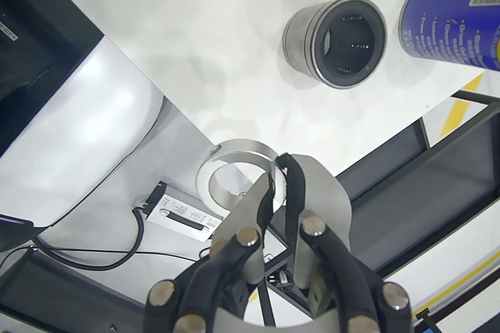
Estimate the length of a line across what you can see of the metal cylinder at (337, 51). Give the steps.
Physical span: about 5.1 cm
Endpoints: (325, 2), (347, 88)
Span in the image = sqrt((347 - 325)^2 + (88 - 2)^2) = 89 px
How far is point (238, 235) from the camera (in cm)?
8.6
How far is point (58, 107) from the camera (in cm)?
36.0
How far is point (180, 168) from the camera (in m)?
0.836
